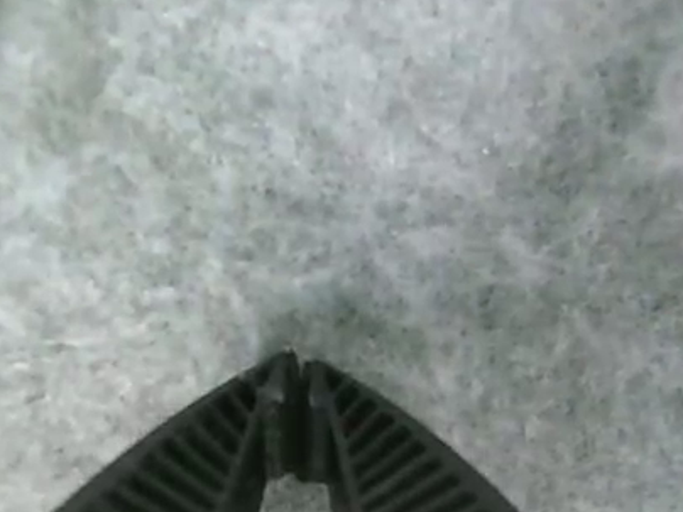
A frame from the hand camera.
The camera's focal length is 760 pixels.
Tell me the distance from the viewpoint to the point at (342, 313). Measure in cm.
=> around 12.1 cm
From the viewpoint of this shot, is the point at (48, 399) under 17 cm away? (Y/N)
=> Y
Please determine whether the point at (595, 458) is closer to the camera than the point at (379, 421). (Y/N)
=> N
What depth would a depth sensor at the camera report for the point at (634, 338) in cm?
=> around 12.5 cm
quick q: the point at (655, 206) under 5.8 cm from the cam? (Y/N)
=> N
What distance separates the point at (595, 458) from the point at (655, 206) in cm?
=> around 4.3 cm
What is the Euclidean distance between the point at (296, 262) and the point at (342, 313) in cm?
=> around 1.1 cm
